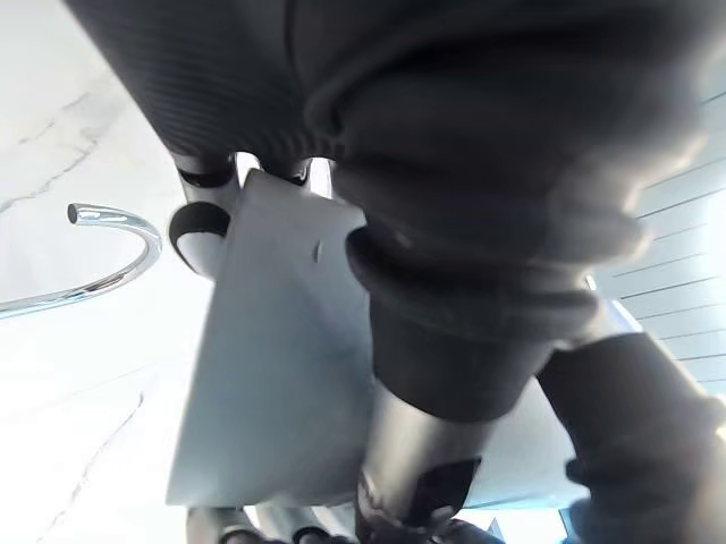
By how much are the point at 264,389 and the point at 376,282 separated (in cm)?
4.2

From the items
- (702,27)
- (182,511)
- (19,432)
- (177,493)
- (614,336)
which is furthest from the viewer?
(182,511)

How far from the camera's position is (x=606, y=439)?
0.073 metres

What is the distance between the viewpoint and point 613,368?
0.259ft

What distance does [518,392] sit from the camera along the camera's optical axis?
0.201 ft

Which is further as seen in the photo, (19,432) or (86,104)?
(86,104)

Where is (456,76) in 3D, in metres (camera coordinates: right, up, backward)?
(0.009, 0.023, -0.039)

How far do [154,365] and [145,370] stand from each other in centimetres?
1.3

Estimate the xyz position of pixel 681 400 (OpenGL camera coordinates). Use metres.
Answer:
(0.063, -0.024, -0.070)

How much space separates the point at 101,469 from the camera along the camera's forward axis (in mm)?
486

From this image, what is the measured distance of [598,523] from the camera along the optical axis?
0.079 meters

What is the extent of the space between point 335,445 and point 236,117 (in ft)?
0.239

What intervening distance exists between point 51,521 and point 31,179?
1.542 ft

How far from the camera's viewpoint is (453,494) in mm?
68

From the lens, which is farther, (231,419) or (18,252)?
(18,252)

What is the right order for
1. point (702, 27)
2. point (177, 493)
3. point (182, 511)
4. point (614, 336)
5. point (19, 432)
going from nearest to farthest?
1. point (702, 27)
2. point (614, 336)
3. point (177, 493)
4. point (19, 432)
5. point (182, 511)

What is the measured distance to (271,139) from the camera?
0.069 metres

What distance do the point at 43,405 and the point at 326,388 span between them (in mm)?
592

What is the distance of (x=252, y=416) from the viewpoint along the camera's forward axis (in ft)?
0.258

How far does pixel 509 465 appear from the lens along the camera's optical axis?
9.3 centimetres

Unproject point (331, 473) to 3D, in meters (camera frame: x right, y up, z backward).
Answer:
(-0.010, -0.046, -0.082)

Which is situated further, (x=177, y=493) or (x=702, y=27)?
(x=177, y=493)

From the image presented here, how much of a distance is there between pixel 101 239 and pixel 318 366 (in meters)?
0.618
